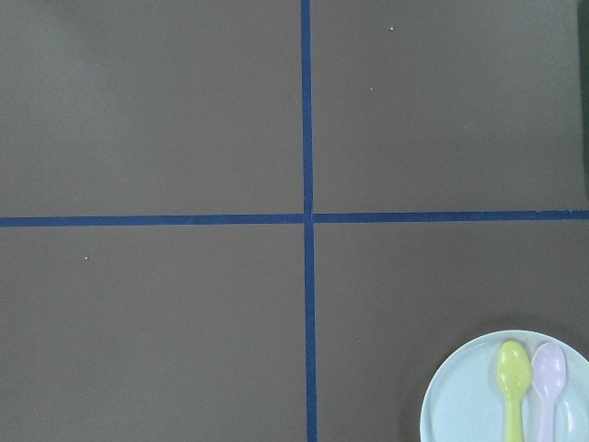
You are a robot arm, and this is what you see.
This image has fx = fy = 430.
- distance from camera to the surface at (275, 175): 44 cm
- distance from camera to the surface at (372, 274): 43 cm
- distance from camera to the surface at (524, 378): 40 cm
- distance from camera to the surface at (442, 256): 43 cm
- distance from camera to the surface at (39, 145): 45 cm
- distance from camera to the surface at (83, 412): 42 cm
